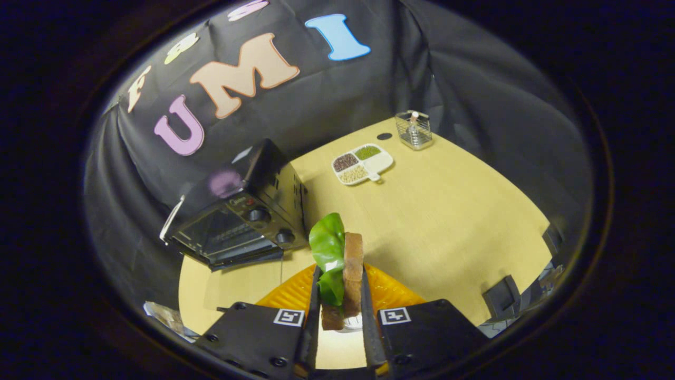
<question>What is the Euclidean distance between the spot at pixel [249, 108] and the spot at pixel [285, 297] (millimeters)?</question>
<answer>697 mm</answer>
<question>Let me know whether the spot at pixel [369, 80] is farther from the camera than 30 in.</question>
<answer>no</answer>
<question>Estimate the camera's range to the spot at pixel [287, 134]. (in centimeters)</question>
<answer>63.0 cm</answer>
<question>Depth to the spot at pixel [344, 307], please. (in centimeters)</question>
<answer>10.0 cm</answer>
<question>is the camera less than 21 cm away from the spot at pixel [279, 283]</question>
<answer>no</answer>
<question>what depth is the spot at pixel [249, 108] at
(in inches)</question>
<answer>20.0 in</answer>
